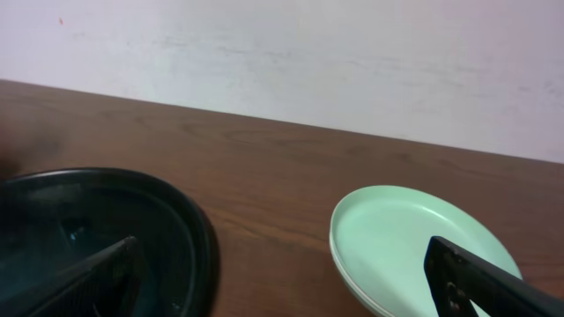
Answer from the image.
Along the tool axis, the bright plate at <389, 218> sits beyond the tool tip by 216 millimetres.
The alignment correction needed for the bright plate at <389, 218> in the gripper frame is 133 millimetres right and 143 millimetres down.
